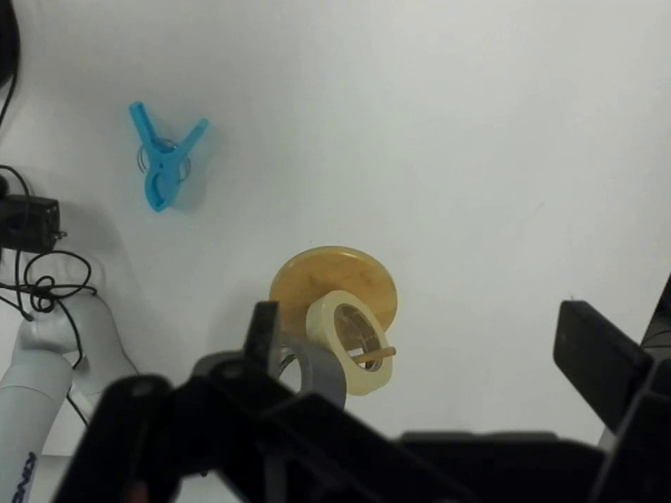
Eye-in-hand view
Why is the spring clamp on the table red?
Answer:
It isn't red, the clamp is blue.
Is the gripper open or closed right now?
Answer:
It's open, with a wide gap between the two black fingers.
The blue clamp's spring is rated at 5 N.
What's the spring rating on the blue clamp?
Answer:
The blue clamp's spring is rated at 5 N.
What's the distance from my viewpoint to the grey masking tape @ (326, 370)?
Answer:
45.2 cm
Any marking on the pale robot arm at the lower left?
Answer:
Yes, there's dark lettering printed along it.
